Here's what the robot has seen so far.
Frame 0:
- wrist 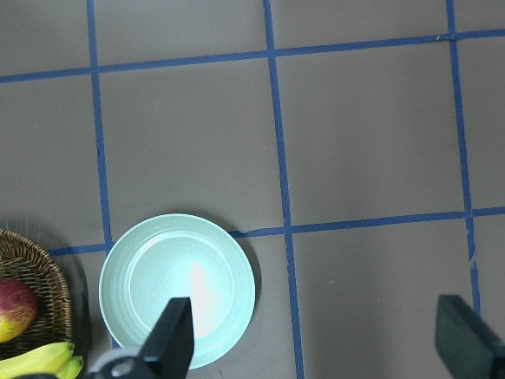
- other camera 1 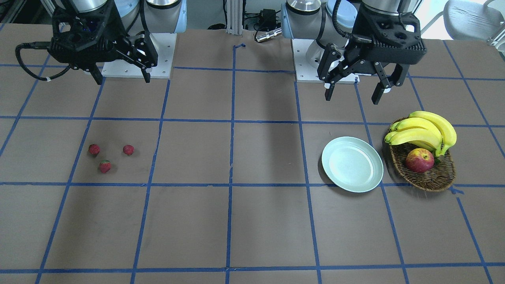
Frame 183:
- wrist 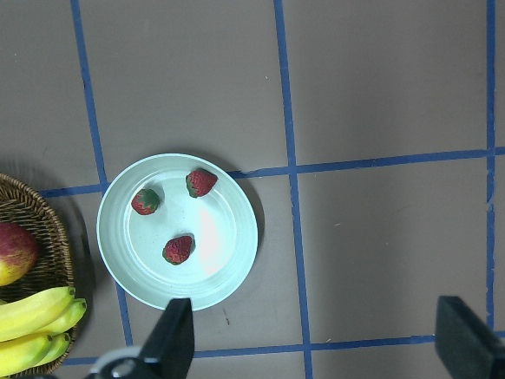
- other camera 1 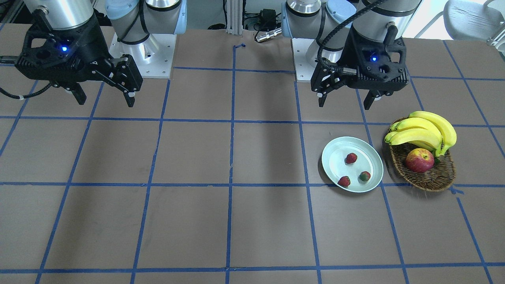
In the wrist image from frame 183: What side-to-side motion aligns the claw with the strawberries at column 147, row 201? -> left by 18.1 cm
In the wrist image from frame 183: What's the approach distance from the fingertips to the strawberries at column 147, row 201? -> 31.7 cm
